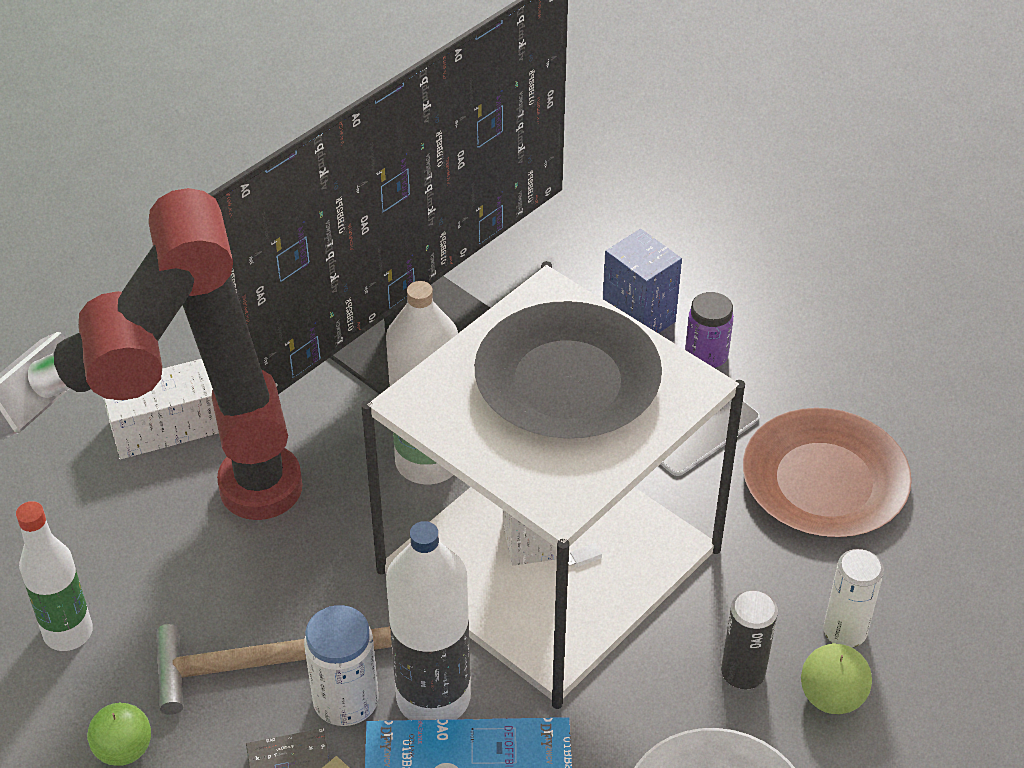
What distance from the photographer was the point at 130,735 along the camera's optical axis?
6.468 ft

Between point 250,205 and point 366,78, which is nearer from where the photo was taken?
point 250,205

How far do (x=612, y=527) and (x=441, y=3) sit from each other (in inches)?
46.00

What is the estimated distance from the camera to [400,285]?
236.6cm

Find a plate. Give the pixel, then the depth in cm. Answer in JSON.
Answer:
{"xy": [568, 369], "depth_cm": 200.0}

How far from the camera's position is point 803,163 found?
2.72 meters

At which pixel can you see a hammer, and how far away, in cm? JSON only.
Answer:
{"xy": [223, 661], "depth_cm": 207.8}

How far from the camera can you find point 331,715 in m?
2.03

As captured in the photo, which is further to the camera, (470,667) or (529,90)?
(529,90)

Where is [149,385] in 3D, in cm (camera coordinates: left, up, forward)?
(39.5, -0.2, 191.7)

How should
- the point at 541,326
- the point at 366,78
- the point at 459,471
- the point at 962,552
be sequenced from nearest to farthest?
the point at 459,471, the point at 541,326, the point at 962,552, the point at 366,78

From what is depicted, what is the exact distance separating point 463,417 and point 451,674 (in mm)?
290

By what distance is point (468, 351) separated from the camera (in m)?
2.02

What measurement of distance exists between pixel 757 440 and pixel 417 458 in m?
0.45

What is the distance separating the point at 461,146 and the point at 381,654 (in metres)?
0.67

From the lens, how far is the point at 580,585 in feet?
7.09

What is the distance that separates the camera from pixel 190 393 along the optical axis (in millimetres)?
2296

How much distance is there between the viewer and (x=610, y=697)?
207.2cm

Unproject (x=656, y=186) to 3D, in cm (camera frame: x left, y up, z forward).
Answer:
(-22.1, 30.2, 268.7)
